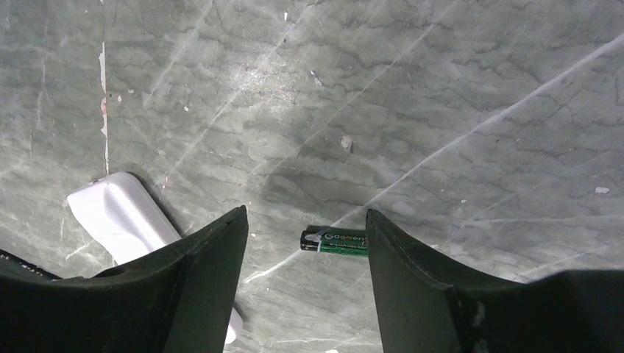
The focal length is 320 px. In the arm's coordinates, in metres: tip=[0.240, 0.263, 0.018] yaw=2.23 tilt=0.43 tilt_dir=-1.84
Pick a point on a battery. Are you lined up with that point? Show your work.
Battery: pixel (324, 239)
Where the gripper would land: (311, 204)
Gap right in the image ≈ 0.009 m
Gap up in the image ≈ -0.017 m
Image right, in the arm's axes = (cos(yaw), sin(yaw)) = (cos(2.23), sin(2.23)) = (-0.612, 0.790)
Image up, in the arm's axes = (-sin(yaw), cos(yaw)) = (-0.790, -0.612)
Move = gap right × image right + gap up × image up = 0.009 × (-0.612, 0.790) + (-0.017) × (-0.790, -0.612) = (0.008, 0.018) m
Target = tip + move = (0.240, 0.263) + (0.008, 0.018) = (0.248, 0.281) m
Distance to move = √(0.008² + 0.018²) = 0.01970 m
Lined up (within 0.02 m)? 0.01970 < 0.02, so yes
